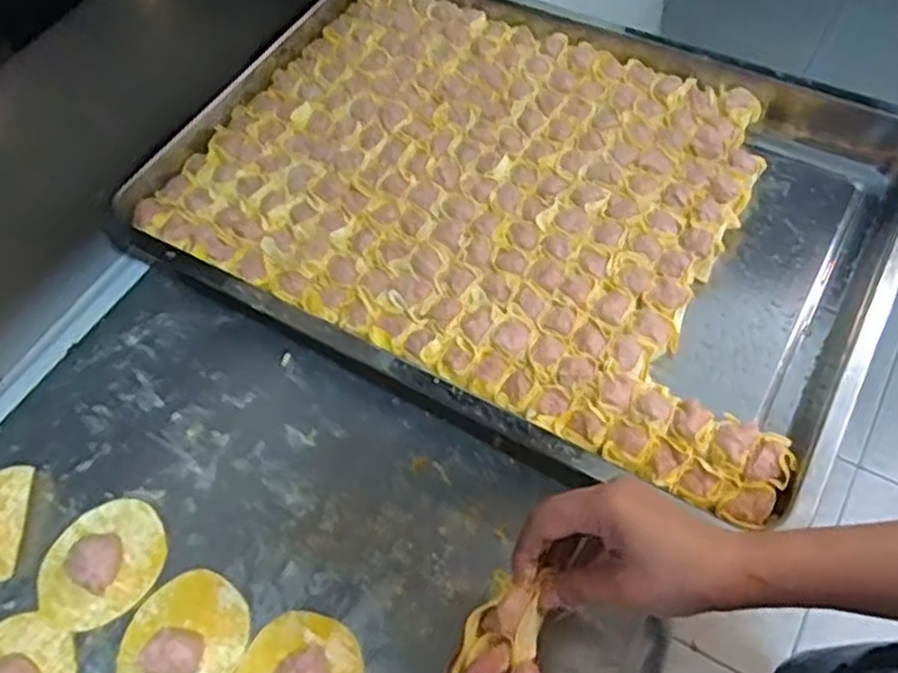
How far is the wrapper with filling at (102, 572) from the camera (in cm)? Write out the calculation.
Endpoints: (154, 507), (52, 621)
Physical size ≈ 10.1 cm
Size in pixels = √((154 - 52)² + (621 - 507)²) = 153 px
Focal length ≈ 780 px
Distance from the camera = focal length × physical size / size in pixels = 780 × 10.1 / 153 = 51.5 cm
